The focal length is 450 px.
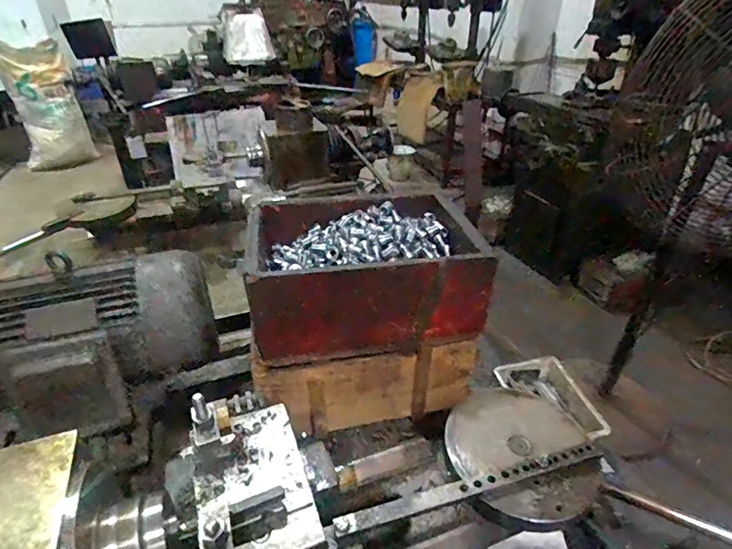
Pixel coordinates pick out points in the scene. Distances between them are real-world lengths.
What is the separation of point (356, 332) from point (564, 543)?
15.18 inches

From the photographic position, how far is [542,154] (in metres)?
2.282

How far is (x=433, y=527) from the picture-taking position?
532 millimetres

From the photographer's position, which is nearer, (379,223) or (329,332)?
(329,332)

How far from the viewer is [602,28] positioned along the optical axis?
1.913m

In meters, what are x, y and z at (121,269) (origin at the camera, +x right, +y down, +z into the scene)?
(-0.354, -0.007, 0.650)

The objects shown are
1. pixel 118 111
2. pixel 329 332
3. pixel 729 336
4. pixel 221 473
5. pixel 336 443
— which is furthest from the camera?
pixel 118 111

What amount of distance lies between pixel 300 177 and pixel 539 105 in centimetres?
183.4

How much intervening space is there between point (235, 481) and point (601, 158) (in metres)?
2.200

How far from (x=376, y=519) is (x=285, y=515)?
0.106 meters

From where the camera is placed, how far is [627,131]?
5.998 feet

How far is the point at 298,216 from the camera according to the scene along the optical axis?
78.4 cm

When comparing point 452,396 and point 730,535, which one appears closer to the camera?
point 730,535

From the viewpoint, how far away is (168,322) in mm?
640

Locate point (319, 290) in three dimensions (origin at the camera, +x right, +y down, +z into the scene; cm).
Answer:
(-6.3, 2.2, 60.9)

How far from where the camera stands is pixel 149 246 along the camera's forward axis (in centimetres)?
128.3

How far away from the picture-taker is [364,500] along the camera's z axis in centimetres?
56.8

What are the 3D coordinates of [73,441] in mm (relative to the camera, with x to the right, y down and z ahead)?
(-265, 151, 406)

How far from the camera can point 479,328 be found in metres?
0.706

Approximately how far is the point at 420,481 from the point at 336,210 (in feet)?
1.456

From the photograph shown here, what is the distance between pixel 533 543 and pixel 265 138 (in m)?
1.104

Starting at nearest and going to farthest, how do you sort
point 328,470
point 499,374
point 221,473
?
point 221,473, point 328,470, point 499,374

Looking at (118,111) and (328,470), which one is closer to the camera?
(328,470)
